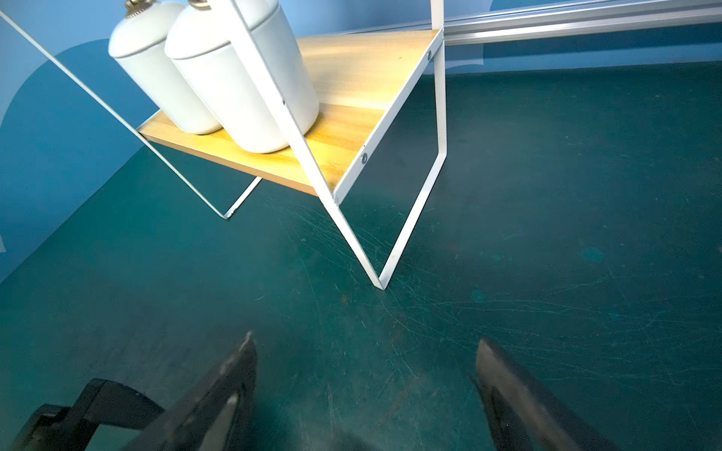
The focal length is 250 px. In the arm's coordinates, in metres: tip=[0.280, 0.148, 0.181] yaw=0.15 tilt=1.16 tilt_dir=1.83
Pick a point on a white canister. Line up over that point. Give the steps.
White canister: at (136, 47)
Going straight down, the gripper lands at: (407, 403)
Gap right in the picture ≈ -0.158 m
Gap up in the picture ≈ 0.189 m
Picture right, in the arm's axes = (cos(yaw), sin(yaw)) = (cos(0.15), sin(0.15)) = (0.989, 0.149)
Picture up, in the arm's axes = (-sin(yaw), cos(yaw)) = (-0.149, 0.989)
Move = gap right × picture right + gap up × picture up = -0.158 × (0.989, 0.149) + 0.189 × (-0.149, 0.989) = (-0.184, 0.163) m
Goal = tip + move = (0.280, 0.148) + (-0.184, 0.163) = (0.096, 0.311) m
Length of the move = √((-0.184)² + 0.163²) = 0.246 m
Already lined up (within 0.02 m)? 0.246 ≥ 0.02, so no
